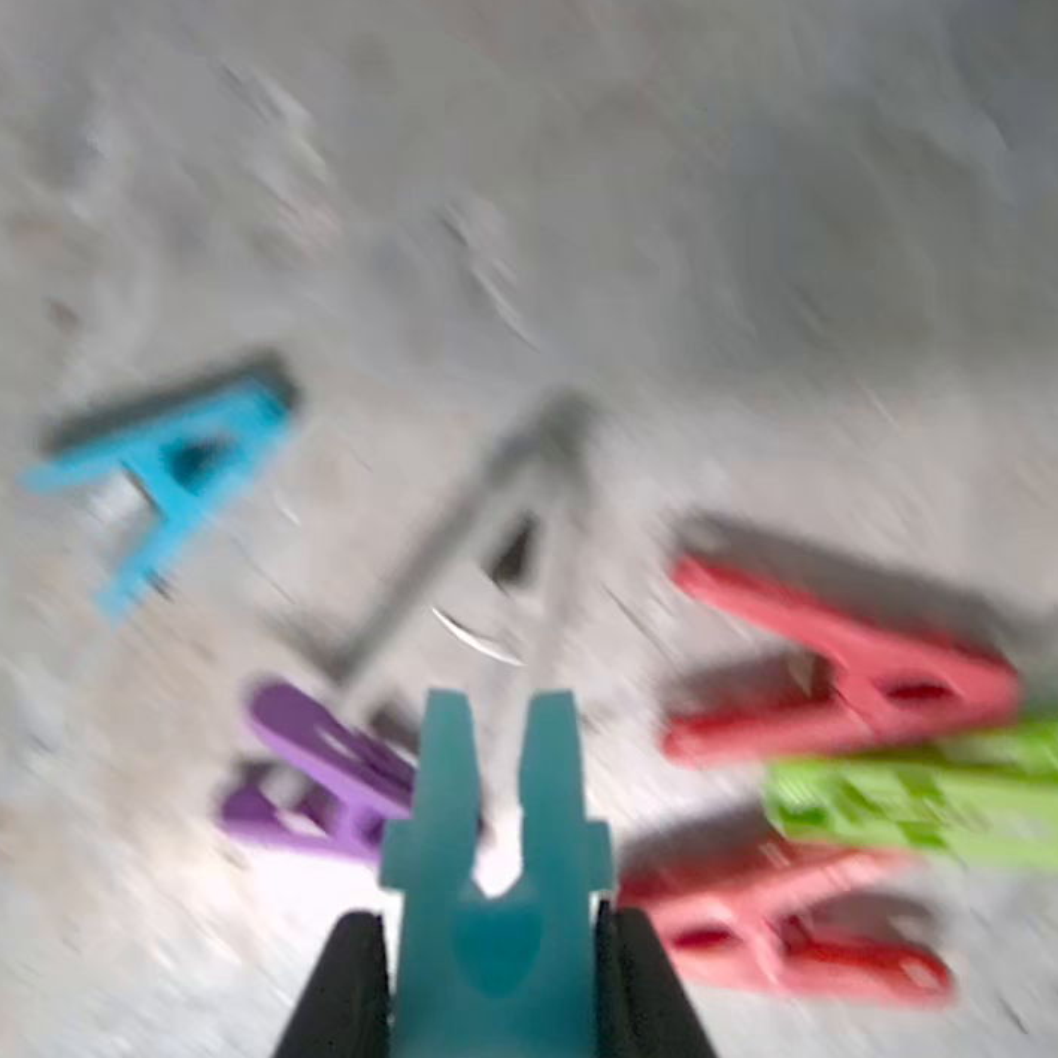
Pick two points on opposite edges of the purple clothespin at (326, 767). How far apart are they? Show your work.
Physical size: about 2.5 cm
Opposite edges: (304, 851), (339, 721)
Apparent size = sqrt((339 - 304)^2 + (851 - 721)^2) = 135 px
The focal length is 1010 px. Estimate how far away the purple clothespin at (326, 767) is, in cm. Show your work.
Distance from the camera = focal length * physical size / apparent size = 1010 * 2.5 / 135 = 18.7 cm
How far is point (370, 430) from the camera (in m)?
0.180
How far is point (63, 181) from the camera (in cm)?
18.2
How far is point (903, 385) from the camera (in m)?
0.167
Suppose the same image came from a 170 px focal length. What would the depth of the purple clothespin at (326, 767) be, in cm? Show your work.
Distance from the camera = focal length * physical size / apparent size = 170 * 2.5 / 135 = 3.1 cm
